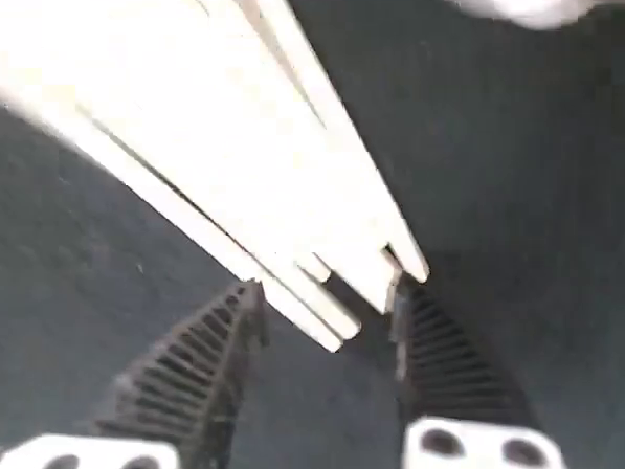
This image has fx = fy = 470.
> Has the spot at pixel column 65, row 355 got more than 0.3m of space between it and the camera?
No
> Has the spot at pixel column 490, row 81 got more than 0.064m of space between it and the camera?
Yes
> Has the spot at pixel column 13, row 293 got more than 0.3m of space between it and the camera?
No
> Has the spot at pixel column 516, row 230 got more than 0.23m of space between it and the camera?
No
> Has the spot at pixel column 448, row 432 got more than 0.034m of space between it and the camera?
Yes
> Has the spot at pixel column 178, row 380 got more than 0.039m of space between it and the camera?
Yes
